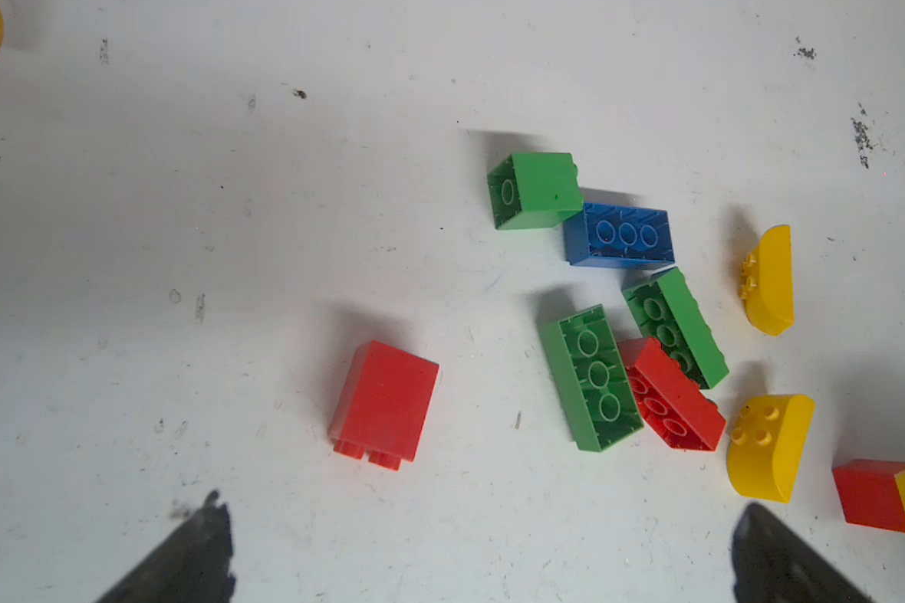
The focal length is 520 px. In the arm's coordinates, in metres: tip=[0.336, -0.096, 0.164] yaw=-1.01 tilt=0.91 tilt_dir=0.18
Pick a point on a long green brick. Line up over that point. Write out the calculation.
Long green brick: at (663, 305)
Spot straight below the gripper: (330, 479)
Offset right in the image: about 0.174 m
Offset up in the image: about 0.082 m
Image right, in the arm's axes = (cos(yaw), sin(yaw)) = (cos(-1.01), sin(-1.01)) = (0.532, -0.847)
Image up, in the arm's axes = (-sin(yaw), cos(yaw)) = (0.847, 0.532)
Move = offset right * image right + offset up * image up = 0.174 * (0.532, -0.847) + 0.082 * (0.847, 0.532) = (0.162, -0.104) m
New position = tip + move = (0.336, -0.096) + (0.162, -0.104) = (0.498, -0.200) m
Length of the move = sqrt(0.162^2 + (-0.104)^2) = 0.193 m
Lined up already (within 0.02 m)? 0.193 >= 0.02, so no
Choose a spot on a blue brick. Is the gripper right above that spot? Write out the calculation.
Blue brick: at (612, 237)
Spot straight below the gripper: (330, 479)
Offset right in the image: about 0.145 m
Offset up in the image: about 0.117 m
Image right, in the arm's axes = (cos(yaw), sin(yaw)) = (cos(-1.01), sin(-1.01)) = (0.532, -0.847)
Image up, in the arm's axes = (-sin(yaw), cos(yaw)) = (0.847, 0.532)
Move = offset right * image right + offset up * image up = 0.145 * (0.532, -0.847) + 0.117 * (0.847, 0.532) = (0.176, -0.061) m
New position = tip + move = (0.336, -0.096) + (0.176, -0.061) = (0.512, -0.157) m
Length of the move = sqrt(0.176^2 + (-0.061)^2) = 0.186 m
Lined up (within 0.02 m)? 0.186 >= 0.02, so no
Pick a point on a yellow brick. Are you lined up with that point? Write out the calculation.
Yellow brick: at (770, 429)
Spot straight below the gripper: (330, 479)
Offset right in the image: about 0.247 m
Offset up in the image: about 0.019 m
Image right, in the arm's axes = (cos(yaw), sin(yaw)) = (cos(-1.01), sin(-1.01)) = (0.532, -0.847)
Image up, in the arm's axes = (-sin(yaw), cos(yaw)) = (0.847, 0.532)
Move = offset right * image right + offset up * image up = 0.247 * (0.532, -0.847) + 0.019 * (0.847, 0.532) = (0.147, -0.199) m
New position = tip + move = (0.336, -0.096) + (0.147, -0.199) = (0.483, -0.295) m
Length of the move = sqrt(0.147^2 + (-0.199)^2) = 0.247 m
Lined up (within 0.02 m)? 0.247 >= 0.02, so no
